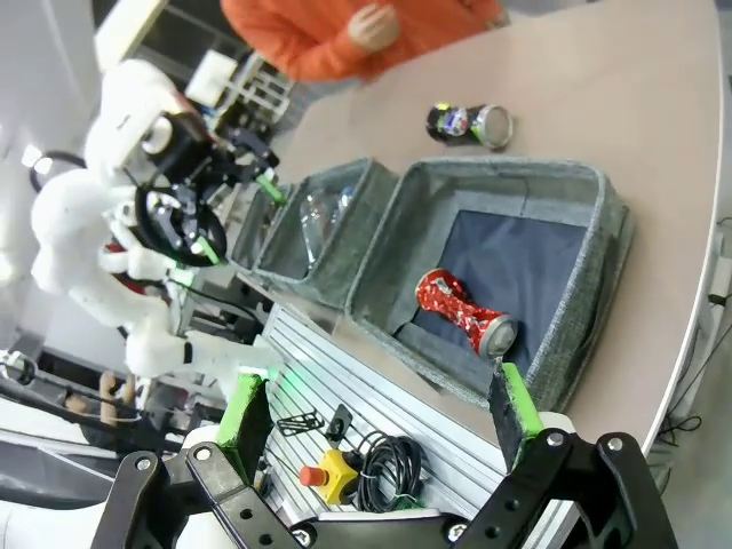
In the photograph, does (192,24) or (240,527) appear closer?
(240,527)

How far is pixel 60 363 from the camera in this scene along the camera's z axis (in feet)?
15.440

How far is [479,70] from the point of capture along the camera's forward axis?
61.4cm

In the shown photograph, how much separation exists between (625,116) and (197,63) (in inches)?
208.07

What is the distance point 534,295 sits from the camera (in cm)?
40.5

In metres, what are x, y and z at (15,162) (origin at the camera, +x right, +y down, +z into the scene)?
(-3.114, -1.071, 2.647)

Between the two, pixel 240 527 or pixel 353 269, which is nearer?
pixel 240 527

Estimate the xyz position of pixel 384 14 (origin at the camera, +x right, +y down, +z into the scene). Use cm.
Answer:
(4.2, -62.1, 82.5)

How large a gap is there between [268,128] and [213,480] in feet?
15.229

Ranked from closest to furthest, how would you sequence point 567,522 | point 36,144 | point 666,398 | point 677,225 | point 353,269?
point 666,398, point 677,225, point 567,522, point 353,269, point 36,144

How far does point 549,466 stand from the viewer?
3.45 inches

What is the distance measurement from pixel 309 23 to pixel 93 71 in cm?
407.8

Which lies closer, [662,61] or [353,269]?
[662,61]

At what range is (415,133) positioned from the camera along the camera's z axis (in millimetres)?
705

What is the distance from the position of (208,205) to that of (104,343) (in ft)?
18.394

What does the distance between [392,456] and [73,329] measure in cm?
556.1

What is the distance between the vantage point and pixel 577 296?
0.982 ft

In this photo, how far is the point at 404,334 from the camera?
1.759 ft

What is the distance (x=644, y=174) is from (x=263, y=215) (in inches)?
37.58

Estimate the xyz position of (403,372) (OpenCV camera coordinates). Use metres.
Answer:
(0.047, 0.115, 0.532)

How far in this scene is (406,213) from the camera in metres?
0.538

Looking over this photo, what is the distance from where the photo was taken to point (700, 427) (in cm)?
86.7

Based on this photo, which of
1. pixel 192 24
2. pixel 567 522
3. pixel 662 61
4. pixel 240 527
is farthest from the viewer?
pixel 192 24
